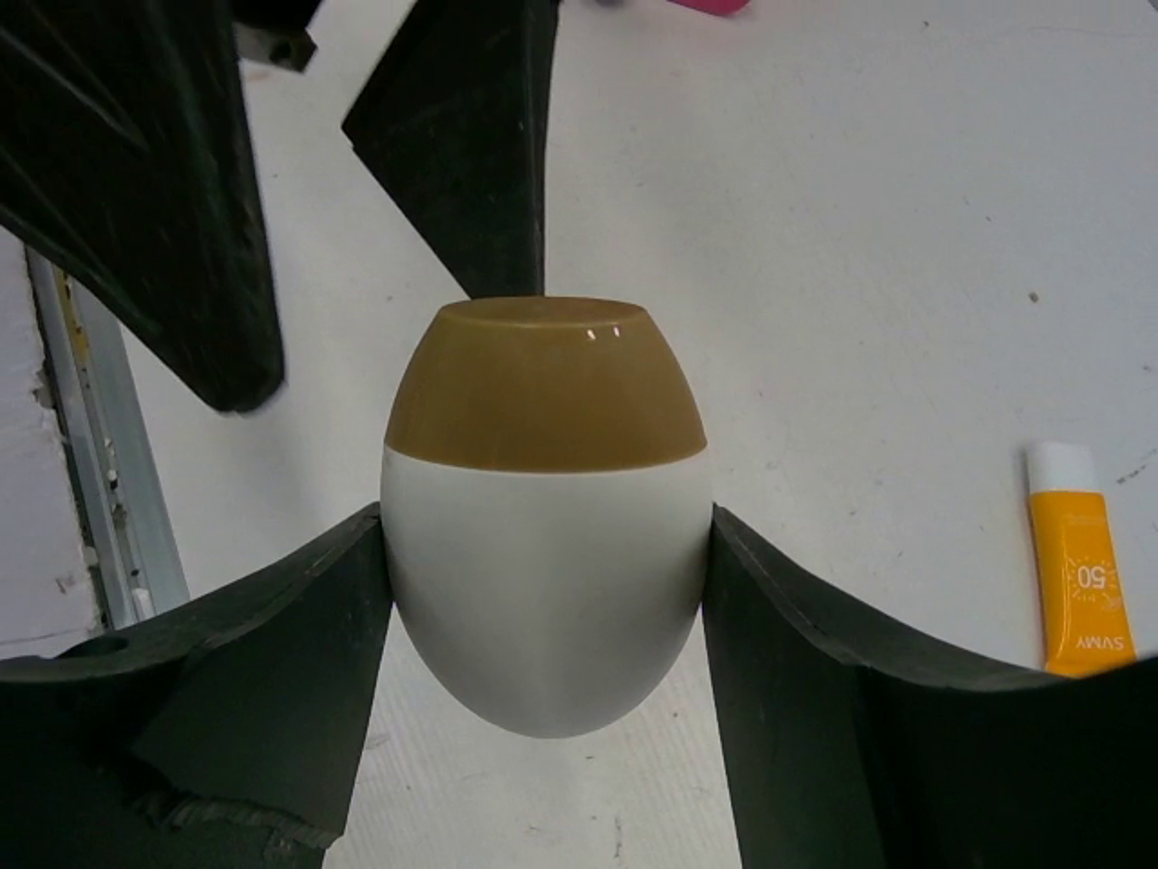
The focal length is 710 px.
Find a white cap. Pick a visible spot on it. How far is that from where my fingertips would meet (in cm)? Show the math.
Where the fingertips would meet: at (549, 524), depth ≈ 14.9 cm
White cap: at (1059, 466), depth ≈ 35.7 cm
Forward = object depth - fingertip depth = 35.7 - 14.9 = 20.8 cm
Right of the fingertips ≈ 25.1 cm
Down from the fingertips ≈ -0.6 cm
Distance = sqrt(forward^2 + right^2 + down^2) = sqrt(20.8^2 + 25.1^2 + (-0.6)^2) = 32.6 cm
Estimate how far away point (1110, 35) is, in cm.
47.9
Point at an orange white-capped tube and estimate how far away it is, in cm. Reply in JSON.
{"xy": [1082, 605], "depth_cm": 33.8}
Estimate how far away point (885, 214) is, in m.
0.420
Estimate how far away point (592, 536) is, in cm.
11.4
